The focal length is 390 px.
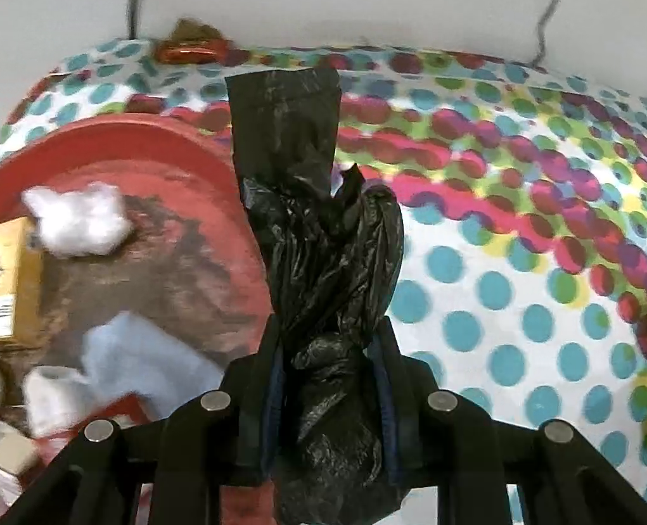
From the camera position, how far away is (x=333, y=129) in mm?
116

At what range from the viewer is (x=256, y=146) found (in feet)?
0.352

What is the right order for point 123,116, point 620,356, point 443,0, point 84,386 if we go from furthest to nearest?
point 443,0
point 123,116
point 620,356
point 84,386

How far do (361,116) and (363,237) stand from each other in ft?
0.629

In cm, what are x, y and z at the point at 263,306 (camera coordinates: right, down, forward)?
(-3.3, 2.5, 21.5)

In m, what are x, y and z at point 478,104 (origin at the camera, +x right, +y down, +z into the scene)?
(0.124, -0.124, 0.275)

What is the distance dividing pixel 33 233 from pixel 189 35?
21.3cm

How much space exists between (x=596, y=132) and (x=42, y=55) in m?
0.565

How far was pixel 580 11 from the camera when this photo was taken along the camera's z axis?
228 millimetres

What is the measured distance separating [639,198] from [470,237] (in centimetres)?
16.9

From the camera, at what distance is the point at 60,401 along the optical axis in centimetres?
15.8

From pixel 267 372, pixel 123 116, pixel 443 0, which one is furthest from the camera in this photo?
pixel 443 0

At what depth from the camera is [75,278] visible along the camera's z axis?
0.731 feet

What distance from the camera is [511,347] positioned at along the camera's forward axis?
20.1cm

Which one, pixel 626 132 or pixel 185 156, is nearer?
pixel 185 156

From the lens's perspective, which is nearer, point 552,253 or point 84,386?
point 84,386

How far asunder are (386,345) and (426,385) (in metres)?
0.016

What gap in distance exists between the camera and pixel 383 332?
0.336 feet

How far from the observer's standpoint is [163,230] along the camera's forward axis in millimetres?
236

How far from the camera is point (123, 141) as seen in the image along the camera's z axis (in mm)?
242

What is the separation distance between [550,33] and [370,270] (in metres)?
0.315

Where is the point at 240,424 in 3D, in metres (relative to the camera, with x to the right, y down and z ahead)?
(-0.017, 0.033, 0.073)

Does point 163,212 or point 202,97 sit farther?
point 202,97
